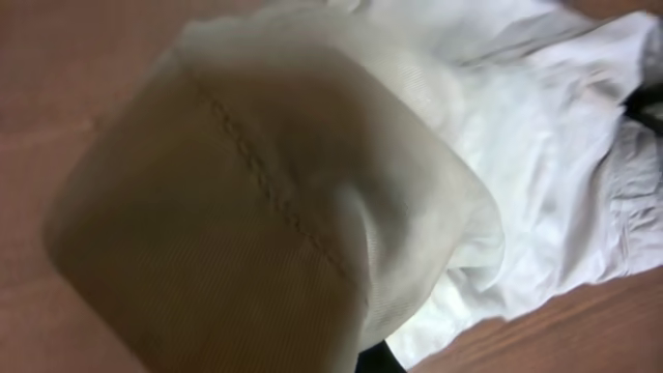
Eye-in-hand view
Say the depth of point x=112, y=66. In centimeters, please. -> 25.9 centimeters
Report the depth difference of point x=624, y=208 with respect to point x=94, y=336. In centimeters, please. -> 7.5 centimeters
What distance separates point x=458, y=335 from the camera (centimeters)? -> 35.6 centimeters
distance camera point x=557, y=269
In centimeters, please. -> 36.0 centimeters
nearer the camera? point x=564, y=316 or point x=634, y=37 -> Point x=634, y=37
